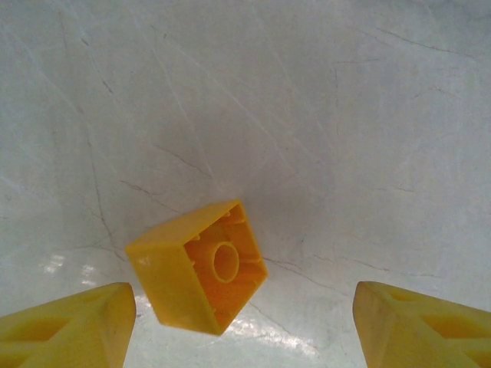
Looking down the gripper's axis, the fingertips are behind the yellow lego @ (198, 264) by 6 mm.
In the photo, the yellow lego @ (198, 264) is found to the left of the gripper.
